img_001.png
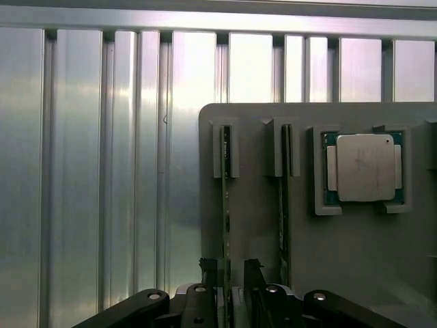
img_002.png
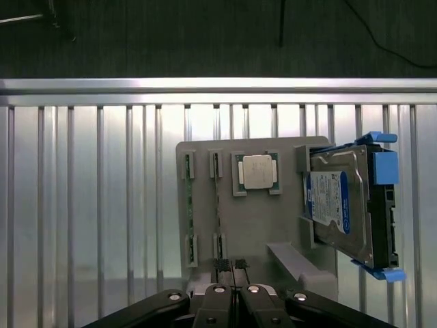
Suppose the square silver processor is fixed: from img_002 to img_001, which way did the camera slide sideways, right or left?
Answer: Left
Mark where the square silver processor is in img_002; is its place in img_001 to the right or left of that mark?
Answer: Right
